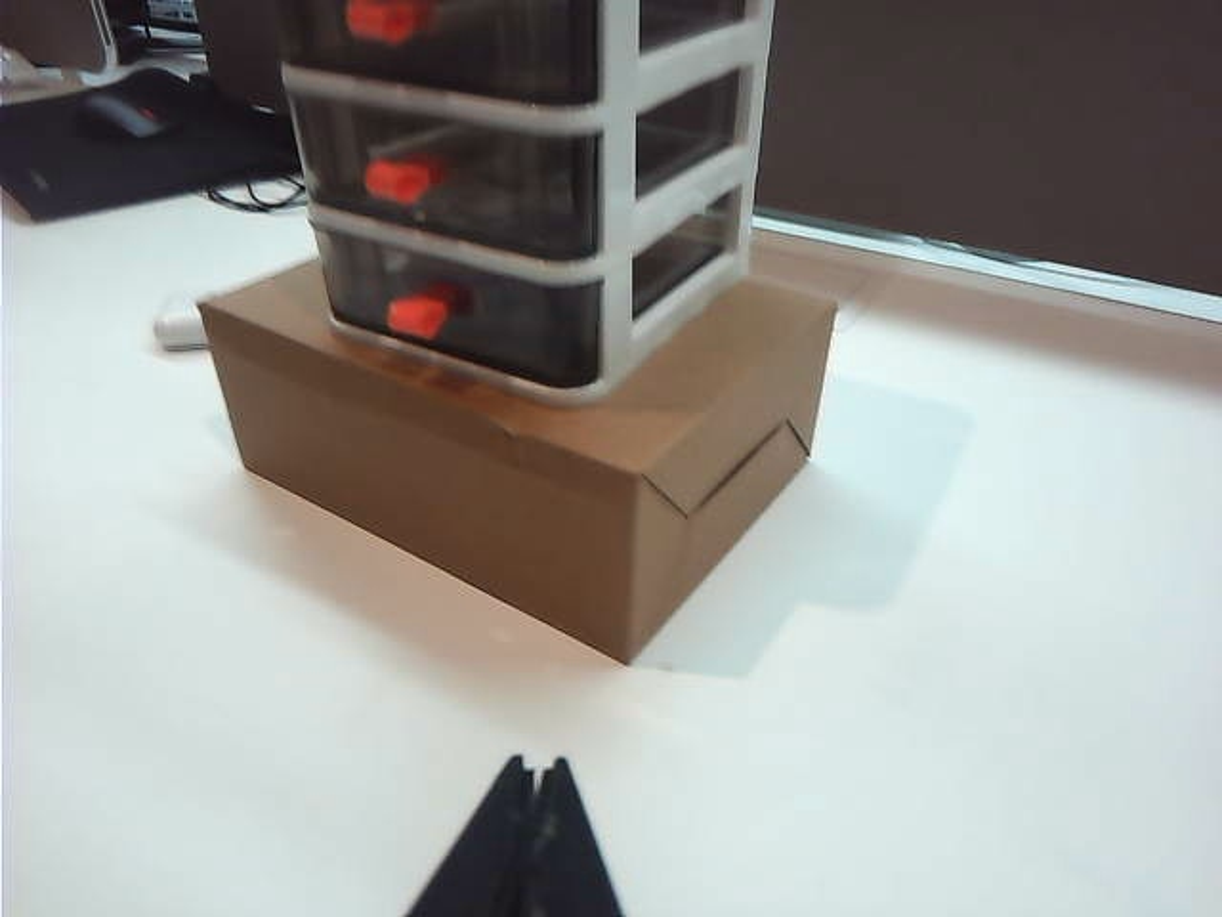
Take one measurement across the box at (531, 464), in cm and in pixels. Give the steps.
True span ≈ 27.1 cm
Opposite edges: (241, 453), (792, 475)
Span in the image = √((792 − 241)² + (475 − 453)²) = 551 px
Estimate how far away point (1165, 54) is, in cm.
52.0
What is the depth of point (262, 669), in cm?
33.1
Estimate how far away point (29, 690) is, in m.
0.320
